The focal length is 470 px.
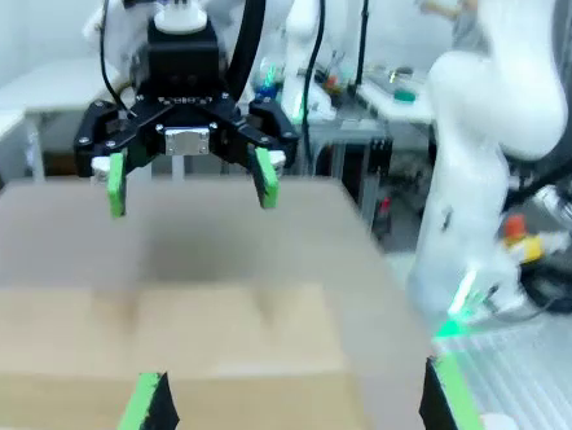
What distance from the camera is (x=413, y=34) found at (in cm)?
258.9

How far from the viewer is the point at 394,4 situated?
251.2 cm

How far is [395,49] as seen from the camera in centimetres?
259.3

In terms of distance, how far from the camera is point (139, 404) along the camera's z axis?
0.357 ft

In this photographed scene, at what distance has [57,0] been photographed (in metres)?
2.187

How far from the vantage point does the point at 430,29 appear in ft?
8.528
